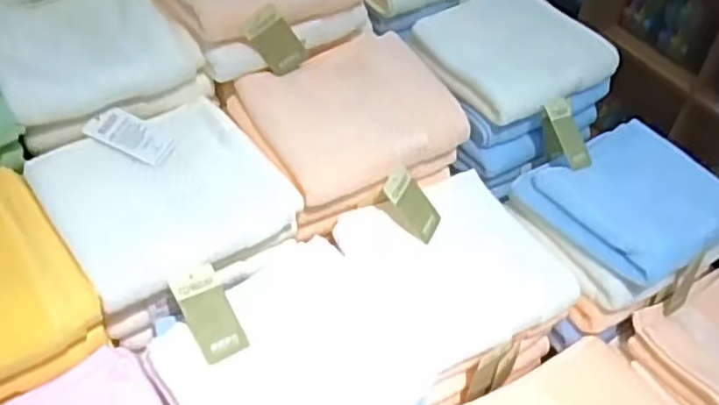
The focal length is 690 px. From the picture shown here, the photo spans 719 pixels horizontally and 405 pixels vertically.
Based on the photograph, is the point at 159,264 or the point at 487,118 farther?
the point at 487,118

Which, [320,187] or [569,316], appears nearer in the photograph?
[320,187]

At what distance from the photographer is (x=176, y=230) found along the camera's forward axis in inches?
23.86

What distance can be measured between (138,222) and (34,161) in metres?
0.11

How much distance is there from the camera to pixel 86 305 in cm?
52.9

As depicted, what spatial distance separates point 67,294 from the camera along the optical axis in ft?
1.73

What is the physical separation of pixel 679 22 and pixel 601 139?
131.5 centimetres

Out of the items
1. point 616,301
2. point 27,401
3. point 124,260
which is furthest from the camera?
point 616,301

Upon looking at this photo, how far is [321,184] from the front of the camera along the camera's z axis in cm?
62.3

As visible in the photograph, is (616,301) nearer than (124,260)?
No

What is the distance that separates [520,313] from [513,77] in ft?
0.81

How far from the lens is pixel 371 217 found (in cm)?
71.0

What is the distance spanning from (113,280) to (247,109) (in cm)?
20.7

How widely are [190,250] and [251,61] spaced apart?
0.20 metres

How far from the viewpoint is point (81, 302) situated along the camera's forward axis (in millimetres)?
528

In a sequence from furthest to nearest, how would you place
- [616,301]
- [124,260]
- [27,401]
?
[616,301], [124,260], [27,401]

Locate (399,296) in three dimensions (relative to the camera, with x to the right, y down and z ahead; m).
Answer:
(0.039, 0.091, 0.668)

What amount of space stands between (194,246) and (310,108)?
0.18 meters

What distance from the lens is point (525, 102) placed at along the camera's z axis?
0.71 meters

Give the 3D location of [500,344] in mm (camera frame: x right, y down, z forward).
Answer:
(126, 127, 616)

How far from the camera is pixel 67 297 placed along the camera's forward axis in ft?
1.72

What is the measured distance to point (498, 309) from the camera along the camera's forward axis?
2.140 feet

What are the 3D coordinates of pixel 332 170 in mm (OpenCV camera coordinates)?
(-25, -29, 632)
